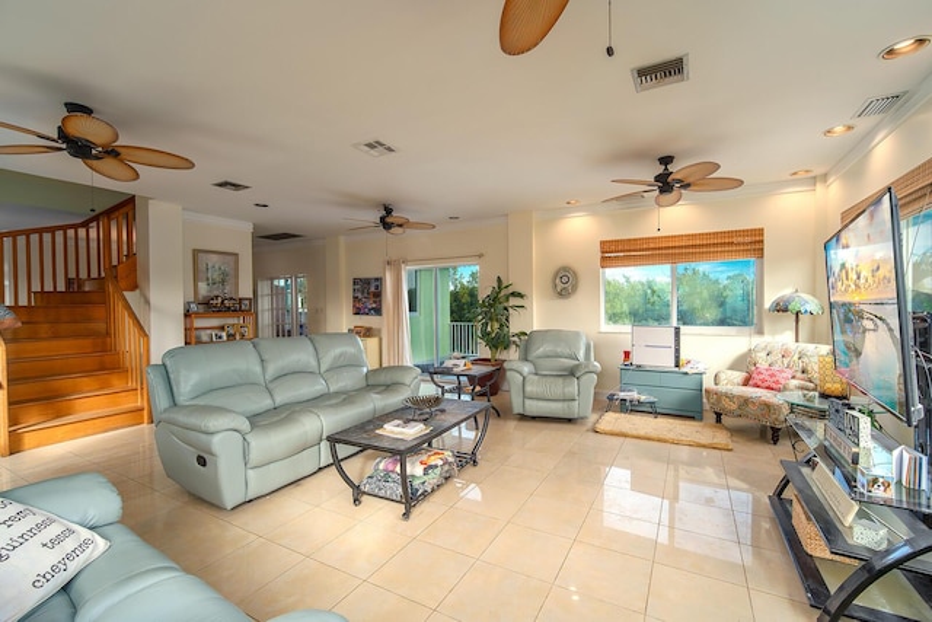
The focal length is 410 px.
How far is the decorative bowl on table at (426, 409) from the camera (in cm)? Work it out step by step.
Edges: (404, 403), (442, 403)
True span ≈ 27.8 cm
Span in the image = 442 - 404 = 38 px
Depth = focal length · true span / span in the image = 410 · 27.8 / 38 = 299.9 cm
